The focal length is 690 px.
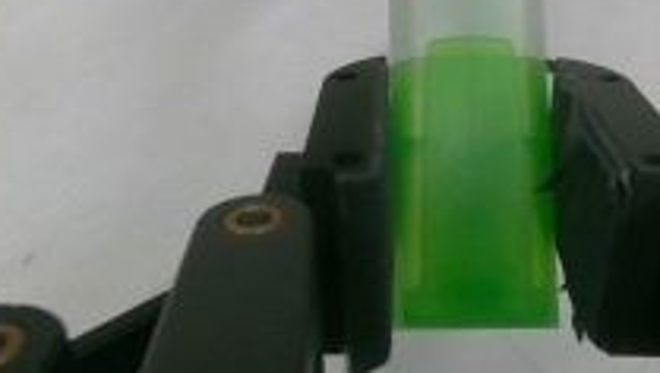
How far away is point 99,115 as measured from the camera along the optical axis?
190 millimetres

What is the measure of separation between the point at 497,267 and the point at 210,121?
0.11 meters

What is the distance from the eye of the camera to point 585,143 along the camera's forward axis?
0.08 meters

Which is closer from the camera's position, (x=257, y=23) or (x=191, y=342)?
(x=191, y=342)

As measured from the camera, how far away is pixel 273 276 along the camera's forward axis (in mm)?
70

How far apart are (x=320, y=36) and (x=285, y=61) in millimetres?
12

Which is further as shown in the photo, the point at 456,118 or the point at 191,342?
the point at 456,118

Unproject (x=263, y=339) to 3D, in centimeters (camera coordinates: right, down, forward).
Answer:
(-0.6, 1.4, 6.2)

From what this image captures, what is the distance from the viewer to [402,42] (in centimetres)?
9.7

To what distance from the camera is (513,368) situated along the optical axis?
160 mm

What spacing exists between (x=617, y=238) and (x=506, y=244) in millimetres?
17

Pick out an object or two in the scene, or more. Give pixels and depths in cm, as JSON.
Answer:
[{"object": "highlighter", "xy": [475, 184], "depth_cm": 9.0}]

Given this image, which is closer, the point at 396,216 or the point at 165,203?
the point at 396,216

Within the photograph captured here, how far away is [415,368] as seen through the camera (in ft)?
0.53

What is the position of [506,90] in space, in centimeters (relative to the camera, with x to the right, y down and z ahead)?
(2.4, -1.3, 9.2)

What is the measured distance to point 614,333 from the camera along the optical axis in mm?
80

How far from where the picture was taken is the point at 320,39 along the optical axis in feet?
0.63
